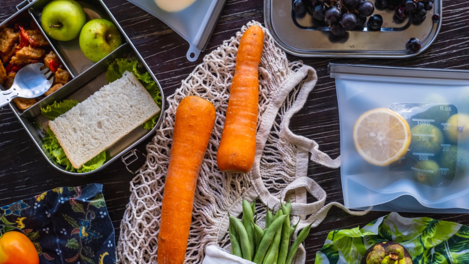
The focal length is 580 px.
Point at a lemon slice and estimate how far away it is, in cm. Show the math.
Position in the image: (381, 136)
Edge pixels: (355, 123), (407, 149)
Size in the image = sqrt((407 - 355)^2 + (149 - 123)^2) = 58 px
Actual size ≈ 7.2 cm
Distance from the camera = focal length * actual size / size in the image = 580 * 7.2 / 58 = 72.0 cm
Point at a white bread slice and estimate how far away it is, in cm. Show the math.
Position in the image: (103, 119)
Edge pixels: (61, 146), (145, 90)
Size in the image = sqrt((145 - 61)^2 + (146 - 90)^2) = 101 px
Actual size ≈ 12.8 cm
Distance from the camera = focal length * actual size / size in the image = 580 * 12.8 / 101 = 73.5 cm
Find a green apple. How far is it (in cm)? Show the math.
Position in the image: (99, 39)
Edge pixels: (84, 54), (113, 24)
Size in the image = sqrt((113 - 84)^2 + (54 - 24)^2) = 42 px
Actual size ≈ 5.2 cm
Distance from the camera = focal length * actual size / size in the image = 580 * 5.2 / 42 = 71.8 cm
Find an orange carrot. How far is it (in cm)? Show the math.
Position in the image: (242, 107)
Edge pixels: (233, 170), (255, 25)
Size in the image = sqrt((255 - 233)^2 + (170 - 25)^2) = 147 px
Actual size ≈ 18.6 cm
Distance from the camera = focal length * actual size / size in the image = 580 * 18.6 / 147 = 73.4 cm
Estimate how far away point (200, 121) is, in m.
0.728
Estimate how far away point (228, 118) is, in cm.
74.7
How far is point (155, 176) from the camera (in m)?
0.749
